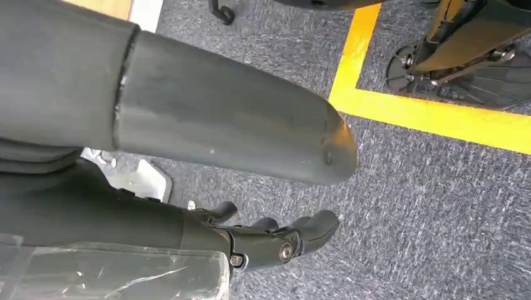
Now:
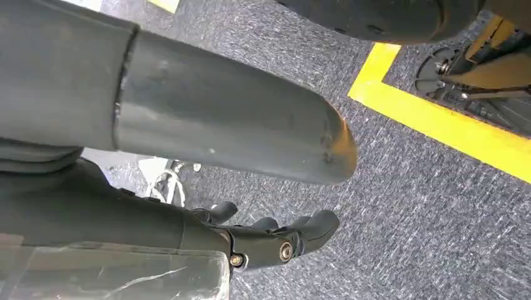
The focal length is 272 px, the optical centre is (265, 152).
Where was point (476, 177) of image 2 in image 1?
[466, 157]
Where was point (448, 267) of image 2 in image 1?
[464, 253]
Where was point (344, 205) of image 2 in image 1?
[347, 213]
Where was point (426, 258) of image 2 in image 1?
[441, 248]
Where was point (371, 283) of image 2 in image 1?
[392, 288]
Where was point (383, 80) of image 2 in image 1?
[357, 87]
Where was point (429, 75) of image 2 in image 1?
[397, 73]
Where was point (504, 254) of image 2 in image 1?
[514, 225]
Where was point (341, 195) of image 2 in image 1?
[342, 204]
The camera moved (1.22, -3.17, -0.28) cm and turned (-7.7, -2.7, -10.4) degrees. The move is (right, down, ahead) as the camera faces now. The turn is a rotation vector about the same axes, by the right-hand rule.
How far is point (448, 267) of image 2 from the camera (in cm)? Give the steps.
Same point in image 1: (464, 253)
Lens distortion: small
Corrected for the turn = (464, 253) rotated by (7.7, 2.7, 10.4) degrees = (456, 250)
Disparity in y = 250 - 267 = -17 px
Pixels from centre = 250 - 152 = 98 px
Depth = (focal length * move down - pixels from centre * move ahead) / disparity = (272 * (-3.17) - 98 * (-0.28)) / (-17) = (-862.24 - (-27.44)) / (-17) = -834.8 / (-17) = 49.1 cm
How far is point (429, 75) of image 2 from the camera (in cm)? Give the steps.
Same point in image 1: (397, 73)
Lens distortion: small
Corrected for the turn = (397, 73) rotated by (7.7, 2.7, 10.4) degrees = (436, 58)
Disparity in y = 58 - 75 = -17 px
Pixels from centre = 58 - 152 = -94 px
Depth = (focal length * move down - pixels from centre * move ahead) / disparity = (272 * (-3.17) - (-94) * (-0.28)) / (-17) = (-862.24 - 26.32) / (-17) = -888.56 / (-17) = 52.3 cm
